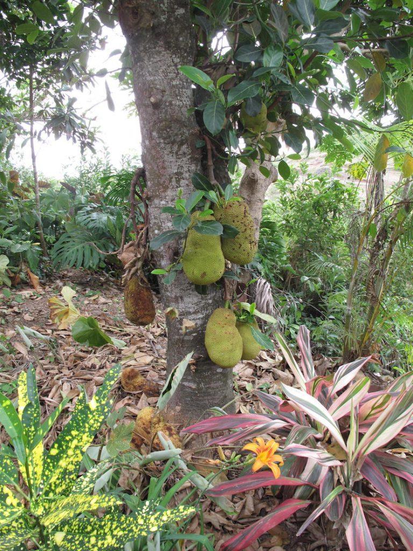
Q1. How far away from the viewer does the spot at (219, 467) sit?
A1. 150.3 cm

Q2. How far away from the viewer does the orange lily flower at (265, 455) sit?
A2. 117.6 cm

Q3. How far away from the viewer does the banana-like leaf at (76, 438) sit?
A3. 108.9 cm

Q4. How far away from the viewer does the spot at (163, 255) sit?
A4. 156.9 cm

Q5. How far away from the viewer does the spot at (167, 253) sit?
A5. 155.7 cm

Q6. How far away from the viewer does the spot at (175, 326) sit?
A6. 162.0 cm

